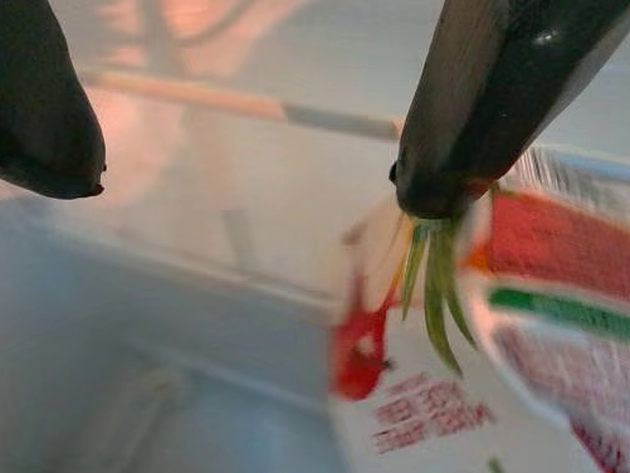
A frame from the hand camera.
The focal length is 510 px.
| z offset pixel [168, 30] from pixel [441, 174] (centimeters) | 15.3 |
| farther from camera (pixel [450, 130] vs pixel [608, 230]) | pixel [608, 230] |
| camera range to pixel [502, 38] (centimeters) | 5.9 |
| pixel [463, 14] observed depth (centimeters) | 7.0 |
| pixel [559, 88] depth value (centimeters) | 6.3 |
